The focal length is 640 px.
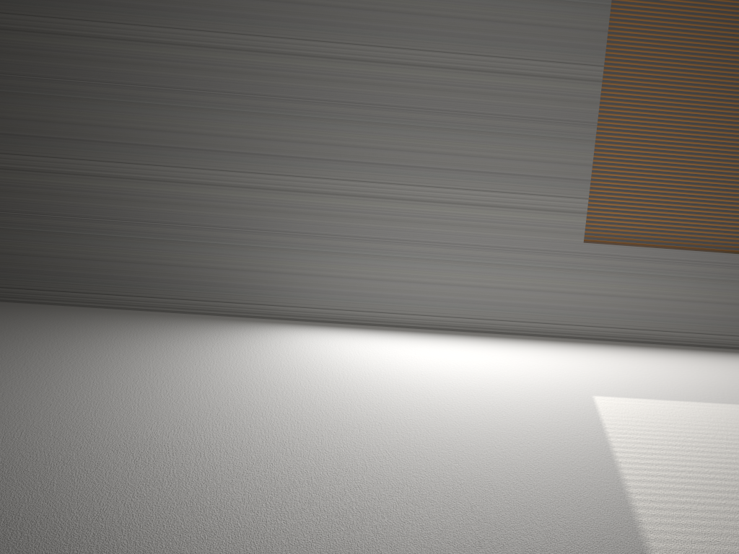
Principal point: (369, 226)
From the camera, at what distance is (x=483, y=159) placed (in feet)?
13.8

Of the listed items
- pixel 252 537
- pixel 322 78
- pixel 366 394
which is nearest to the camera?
pixel 252 537

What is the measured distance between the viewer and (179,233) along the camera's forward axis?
13.7ft

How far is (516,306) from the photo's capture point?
170 inches

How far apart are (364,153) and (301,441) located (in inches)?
83.9

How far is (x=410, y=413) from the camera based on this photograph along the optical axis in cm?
286

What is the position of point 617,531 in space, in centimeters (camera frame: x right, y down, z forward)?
(79, 98, 204)

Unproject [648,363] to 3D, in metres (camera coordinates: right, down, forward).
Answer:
(1.71, 0.85, 3.91)

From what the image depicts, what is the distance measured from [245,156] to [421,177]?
115 centimetres

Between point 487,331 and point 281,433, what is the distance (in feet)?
6.94

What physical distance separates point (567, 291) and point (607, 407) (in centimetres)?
130

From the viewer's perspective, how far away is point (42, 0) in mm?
3962

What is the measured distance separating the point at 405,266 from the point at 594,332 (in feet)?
4.53

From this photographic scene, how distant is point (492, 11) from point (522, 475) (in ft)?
9.46

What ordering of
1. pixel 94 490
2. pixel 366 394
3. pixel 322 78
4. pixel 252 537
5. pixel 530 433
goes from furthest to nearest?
pixel 322 78
pixel 366 394
pixel 530 433
pixel 94 490
pixel 252 537

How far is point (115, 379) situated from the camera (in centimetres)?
298

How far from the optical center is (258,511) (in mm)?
1992

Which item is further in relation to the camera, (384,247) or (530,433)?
(384,247)

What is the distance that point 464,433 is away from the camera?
2.69 metres

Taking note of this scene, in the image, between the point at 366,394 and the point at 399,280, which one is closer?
the point at 366,394

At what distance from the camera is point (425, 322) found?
431 cm

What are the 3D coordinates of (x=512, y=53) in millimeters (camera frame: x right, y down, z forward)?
(928, -1116, 4132)

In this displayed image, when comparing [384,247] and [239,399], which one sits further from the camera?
[384,247]
